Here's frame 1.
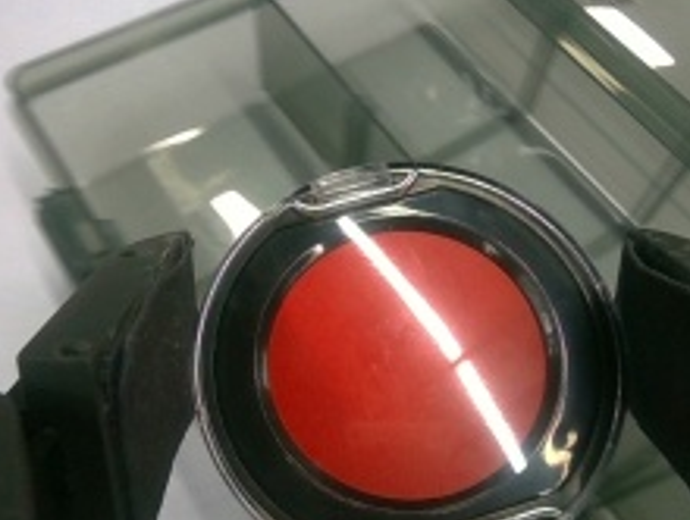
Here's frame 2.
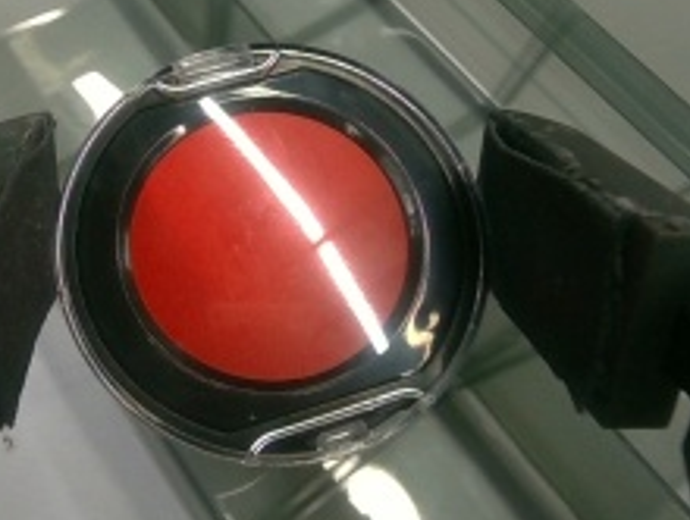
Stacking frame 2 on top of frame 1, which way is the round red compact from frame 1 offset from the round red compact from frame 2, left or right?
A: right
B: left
A
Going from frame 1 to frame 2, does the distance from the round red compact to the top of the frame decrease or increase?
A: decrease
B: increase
A
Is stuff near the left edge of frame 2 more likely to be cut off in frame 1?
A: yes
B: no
B
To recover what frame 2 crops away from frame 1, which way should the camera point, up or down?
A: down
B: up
B
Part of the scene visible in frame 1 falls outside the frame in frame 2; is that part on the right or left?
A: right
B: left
B
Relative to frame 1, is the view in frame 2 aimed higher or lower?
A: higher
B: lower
B
